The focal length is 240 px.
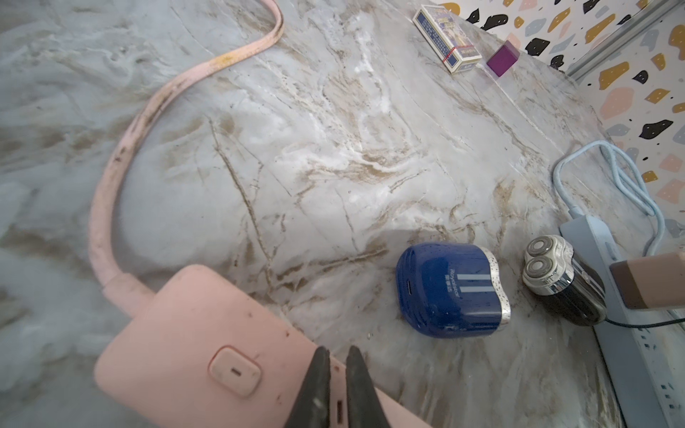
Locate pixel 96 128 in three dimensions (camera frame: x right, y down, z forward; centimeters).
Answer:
(-11.8, -4.3, 11.7)

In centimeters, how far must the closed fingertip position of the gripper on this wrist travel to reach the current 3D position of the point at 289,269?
5.3

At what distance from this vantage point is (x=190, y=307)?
84 millimetres

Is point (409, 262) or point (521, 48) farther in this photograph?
point (521, 48)

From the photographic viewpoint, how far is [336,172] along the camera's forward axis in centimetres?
17.1

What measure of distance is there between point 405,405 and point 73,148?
20.5 cm

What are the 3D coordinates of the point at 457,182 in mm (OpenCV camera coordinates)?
(113, -36, 228)

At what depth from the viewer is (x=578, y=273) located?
0.20 metres

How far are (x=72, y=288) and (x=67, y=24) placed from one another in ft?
0.45

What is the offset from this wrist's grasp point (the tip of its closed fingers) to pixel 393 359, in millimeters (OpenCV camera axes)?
(32, 24, 44)

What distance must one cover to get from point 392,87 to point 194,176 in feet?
0.66

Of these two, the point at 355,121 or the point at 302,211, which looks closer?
the point at 302,211

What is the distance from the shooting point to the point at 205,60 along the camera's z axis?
0.16 metres

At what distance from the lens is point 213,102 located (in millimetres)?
150

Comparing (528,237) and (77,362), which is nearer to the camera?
(77,362)

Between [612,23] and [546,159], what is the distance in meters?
0.46

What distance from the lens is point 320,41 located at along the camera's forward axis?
218 millimetres

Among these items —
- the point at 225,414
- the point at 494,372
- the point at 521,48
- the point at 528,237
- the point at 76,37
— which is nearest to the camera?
the point at 225,414

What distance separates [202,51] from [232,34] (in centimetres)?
3.1

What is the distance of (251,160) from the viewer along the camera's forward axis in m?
0.15

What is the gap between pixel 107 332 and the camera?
0.09 meters

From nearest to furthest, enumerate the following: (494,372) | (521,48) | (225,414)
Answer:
(225,414) < (494,372) < (521,48)

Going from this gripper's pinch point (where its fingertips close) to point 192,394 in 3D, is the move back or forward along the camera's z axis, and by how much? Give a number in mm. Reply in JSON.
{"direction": "back", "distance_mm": 20}

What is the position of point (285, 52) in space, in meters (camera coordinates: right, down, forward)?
(-0.043, -0.128, 0.193)

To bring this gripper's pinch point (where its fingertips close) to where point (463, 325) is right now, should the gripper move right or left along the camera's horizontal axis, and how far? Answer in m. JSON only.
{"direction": "right", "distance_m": 0.071}

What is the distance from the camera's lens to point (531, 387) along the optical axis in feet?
0.57

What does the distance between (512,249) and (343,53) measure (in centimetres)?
23.5
